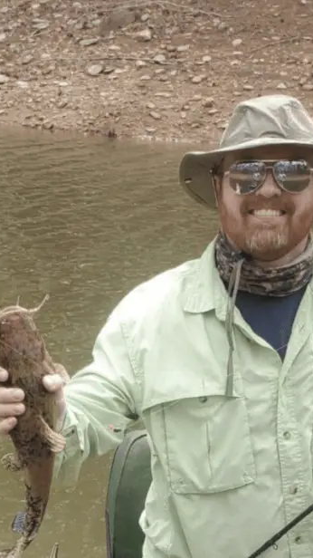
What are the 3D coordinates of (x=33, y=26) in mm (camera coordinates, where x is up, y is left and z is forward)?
(6164, 3027, 22731)

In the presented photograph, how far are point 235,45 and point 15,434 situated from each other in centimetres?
1935

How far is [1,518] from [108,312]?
12.1 ft

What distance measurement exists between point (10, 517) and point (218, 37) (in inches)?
653

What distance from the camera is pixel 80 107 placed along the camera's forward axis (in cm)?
1959

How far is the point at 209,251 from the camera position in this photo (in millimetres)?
2890

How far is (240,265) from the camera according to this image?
271 centimetres

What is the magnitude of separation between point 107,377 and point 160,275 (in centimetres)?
45

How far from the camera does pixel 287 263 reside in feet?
9.11

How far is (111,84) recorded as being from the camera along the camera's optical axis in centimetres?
2006

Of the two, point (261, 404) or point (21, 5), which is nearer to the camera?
point (261, 404)

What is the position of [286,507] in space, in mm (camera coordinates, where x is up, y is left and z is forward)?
(-678, -386, 2662)

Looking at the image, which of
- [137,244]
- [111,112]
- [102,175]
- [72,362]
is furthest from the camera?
[111,112]

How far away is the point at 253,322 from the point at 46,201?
1157 centimetres

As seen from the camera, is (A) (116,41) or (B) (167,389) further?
(A) (116,41)

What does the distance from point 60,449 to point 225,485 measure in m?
0.54

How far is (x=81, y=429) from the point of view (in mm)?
2619

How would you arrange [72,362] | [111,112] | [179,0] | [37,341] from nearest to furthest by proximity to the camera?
[37,341]
[72,362]
[111,112]
[179,0]

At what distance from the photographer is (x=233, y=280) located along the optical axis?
8.90 feet

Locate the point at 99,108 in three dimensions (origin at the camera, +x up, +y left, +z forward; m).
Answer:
(3.58, 1.21, 19.40)

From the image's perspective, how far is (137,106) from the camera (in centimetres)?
1921

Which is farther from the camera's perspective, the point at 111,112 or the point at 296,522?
the point at 111,112

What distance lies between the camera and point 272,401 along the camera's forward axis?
2.67 meters
